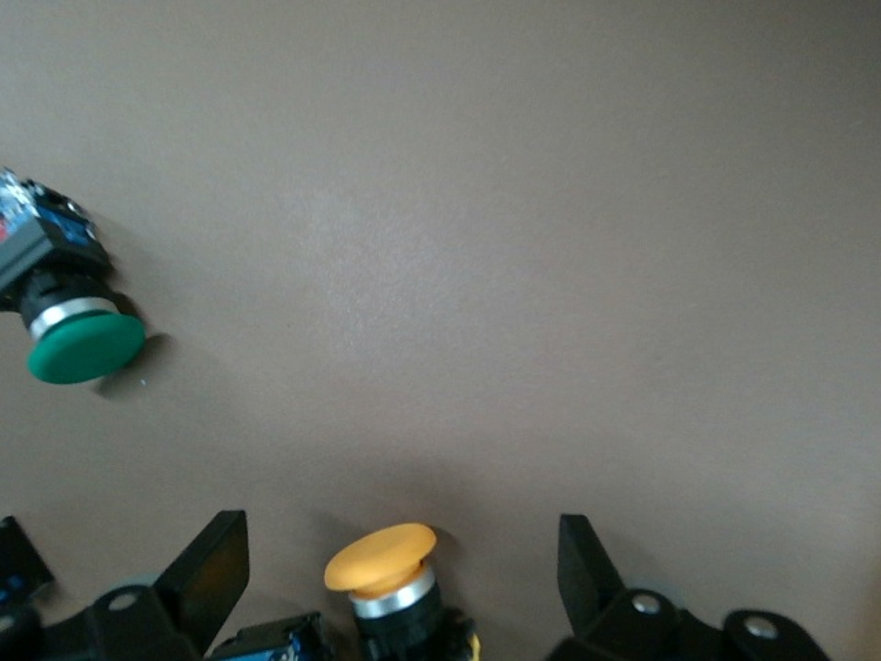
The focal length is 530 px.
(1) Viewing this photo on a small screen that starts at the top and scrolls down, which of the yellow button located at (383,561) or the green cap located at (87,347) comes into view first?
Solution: the green cap
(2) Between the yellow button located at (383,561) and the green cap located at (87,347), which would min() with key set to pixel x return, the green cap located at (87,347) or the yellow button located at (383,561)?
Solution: the green cap
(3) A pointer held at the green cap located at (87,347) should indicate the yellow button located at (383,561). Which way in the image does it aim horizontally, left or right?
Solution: right
